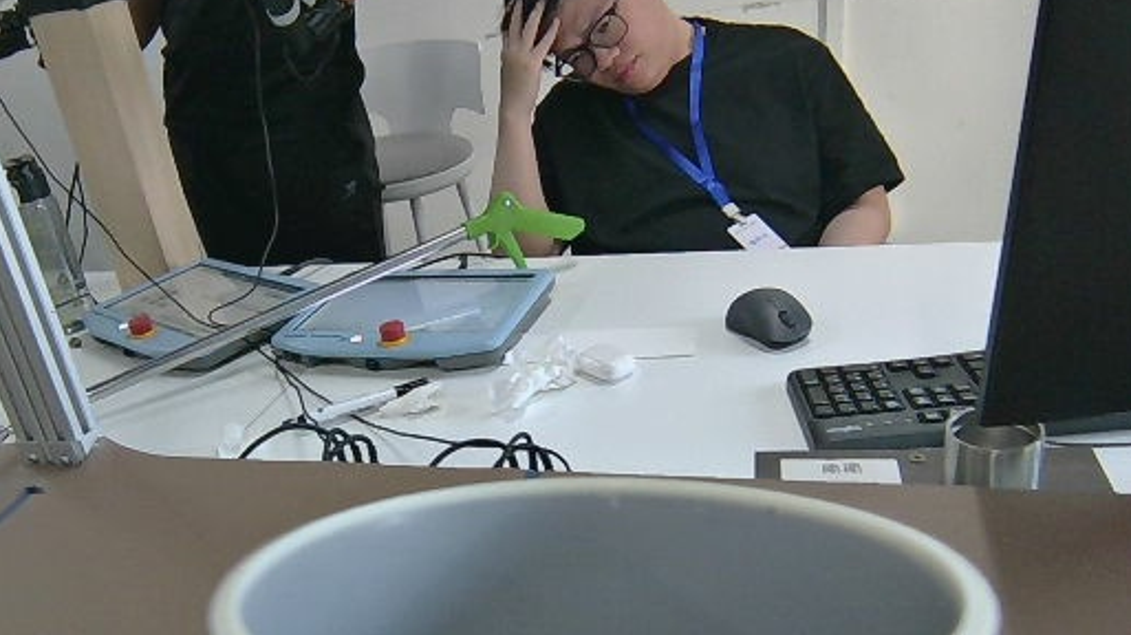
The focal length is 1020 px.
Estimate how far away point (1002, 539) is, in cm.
58.1
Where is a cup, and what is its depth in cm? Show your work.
Location: (988, 457)
Edge pixels: (989, 485), (995, 426)
Apparent size = √((995 − 989)² + (485 − 426)²) = 59 px
Real size ≈ 3.7 cm
Distance from the camera = focal length × real size / apparent size = 1020 × 3.7 / 59 = 64.0 cm
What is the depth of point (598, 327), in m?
1.171
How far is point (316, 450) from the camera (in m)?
1.010
